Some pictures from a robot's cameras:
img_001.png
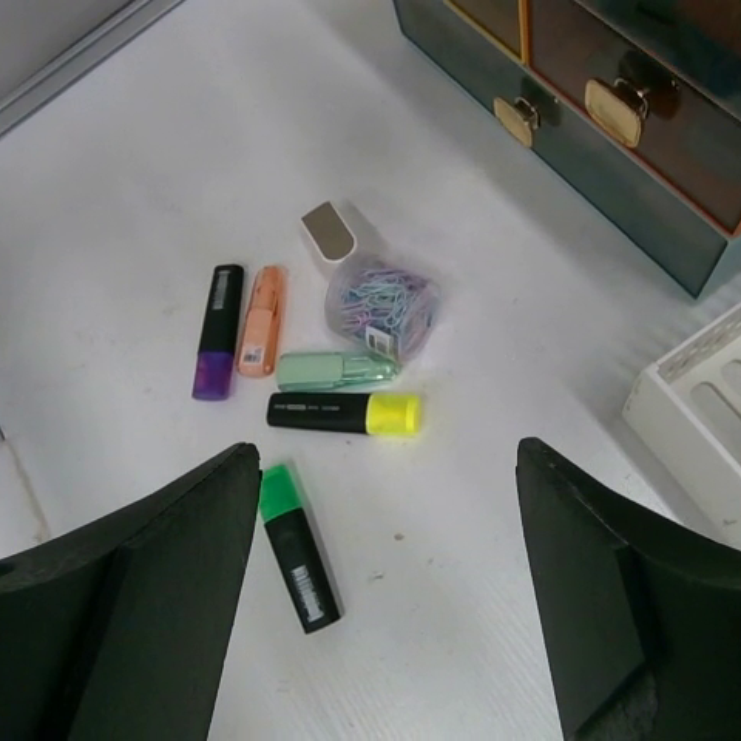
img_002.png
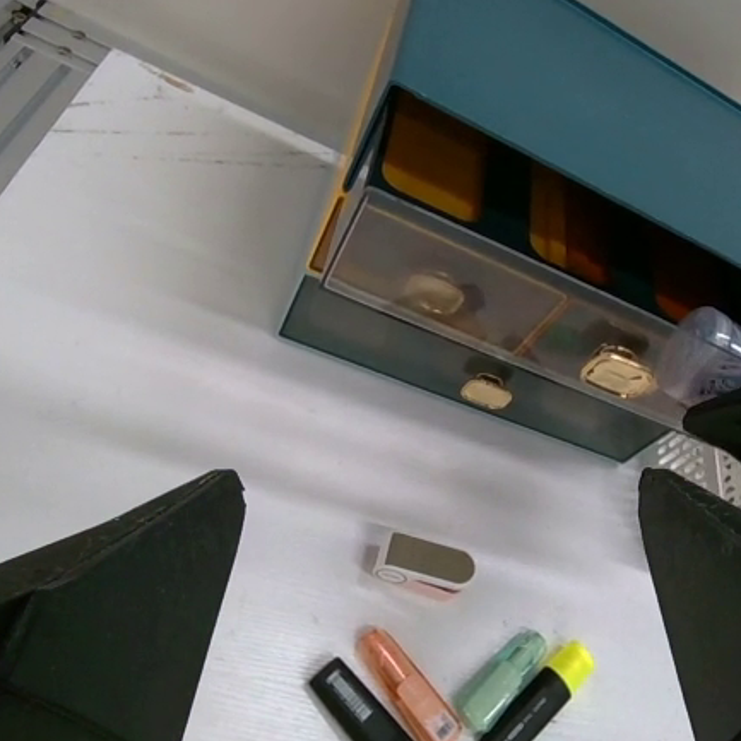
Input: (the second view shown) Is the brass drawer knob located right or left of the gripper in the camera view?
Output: right
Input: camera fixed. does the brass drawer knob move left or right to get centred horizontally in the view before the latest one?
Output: left
